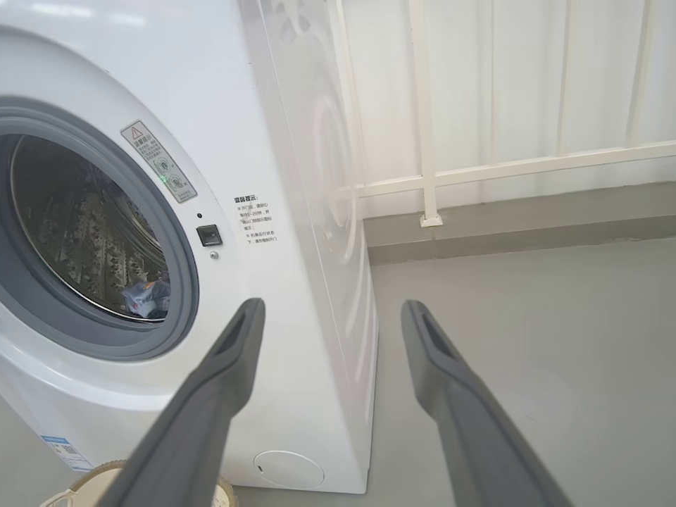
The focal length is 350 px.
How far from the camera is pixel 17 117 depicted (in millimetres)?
301

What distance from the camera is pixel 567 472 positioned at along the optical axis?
0.504 metres

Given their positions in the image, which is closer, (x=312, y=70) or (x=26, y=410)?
(x=312, y=70)

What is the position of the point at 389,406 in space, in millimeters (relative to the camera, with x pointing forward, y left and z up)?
(659, -96, -294)

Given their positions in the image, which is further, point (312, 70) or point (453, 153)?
point (453, 153)

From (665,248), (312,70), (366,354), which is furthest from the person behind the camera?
(665,248)

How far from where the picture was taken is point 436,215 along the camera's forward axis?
3.704ft

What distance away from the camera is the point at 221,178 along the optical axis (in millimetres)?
293

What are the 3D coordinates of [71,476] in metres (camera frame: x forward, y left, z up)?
(0.632, 0.530, -0.445)

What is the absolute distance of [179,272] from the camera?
0.366 m

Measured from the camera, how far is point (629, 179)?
111.9cm

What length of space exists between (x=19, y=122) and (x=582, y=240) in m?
1.312

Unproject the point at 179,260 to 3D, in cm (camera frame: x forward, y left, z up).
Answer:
(35.9, 17.0, -0.8)

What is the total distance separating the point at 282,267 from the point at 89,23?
25.1 cm

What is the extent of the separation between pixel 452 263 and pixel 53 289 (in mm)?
1003

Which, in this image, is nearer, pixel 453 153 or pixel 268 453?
pixel 268 453

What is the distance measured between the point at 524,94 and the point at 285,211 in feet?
3.217

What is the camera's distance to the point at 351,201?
606mm

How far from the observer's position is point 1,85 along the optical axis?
28.9 centimetres

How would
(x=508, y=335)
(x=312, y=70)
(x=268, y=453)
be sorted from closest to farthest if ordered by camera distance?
(x=312, y=70) → (x=268, y=453) → (x=508, y=335)

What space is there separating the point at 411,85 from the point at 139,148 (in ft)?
2.860

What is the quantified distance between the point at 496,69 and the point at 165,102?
968 millimetres

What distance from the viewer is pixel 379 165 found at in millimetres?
1104
